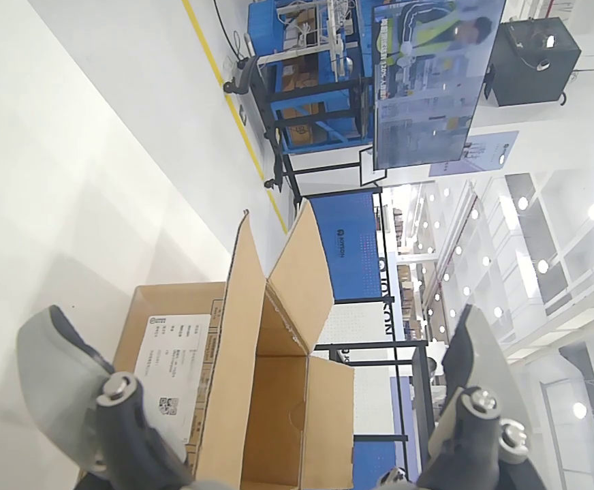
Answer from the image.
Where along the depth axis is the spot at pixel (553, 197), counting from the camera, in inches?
178.9 in
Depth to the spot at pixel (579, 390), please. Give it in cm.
437.2 cm
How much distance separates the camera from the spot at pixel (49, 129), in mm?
304 mm
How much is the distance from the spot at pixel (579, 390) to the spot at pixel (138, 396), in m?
6.445 m
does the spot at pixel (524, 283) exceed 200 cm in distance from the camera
yes
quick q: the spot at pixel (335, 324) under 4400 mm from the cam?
yes
